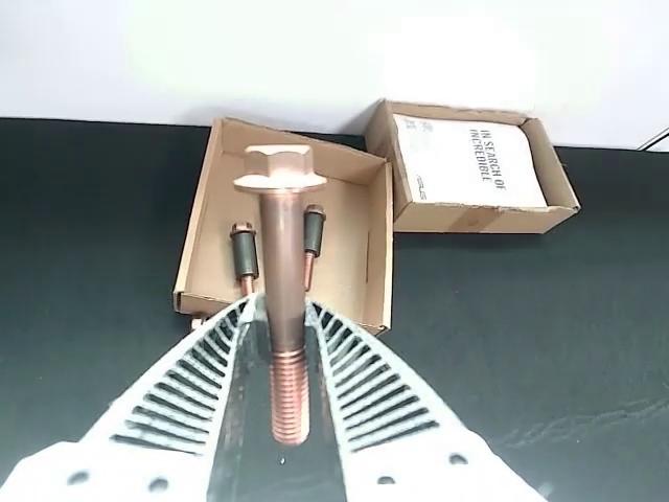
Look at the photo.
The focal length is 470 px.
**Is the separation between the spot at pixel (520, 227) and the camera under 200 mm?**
no

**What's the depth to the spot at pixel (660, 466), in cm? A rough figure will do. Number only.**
42

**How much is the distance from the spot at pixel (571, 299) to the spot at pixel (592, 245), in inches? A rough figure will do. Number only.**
3

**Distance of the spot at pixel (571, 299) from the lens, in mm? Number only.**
466

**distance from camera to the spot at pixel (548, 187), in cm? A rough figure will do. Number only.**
47

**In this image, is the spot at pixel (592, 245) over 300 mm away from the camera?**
yes

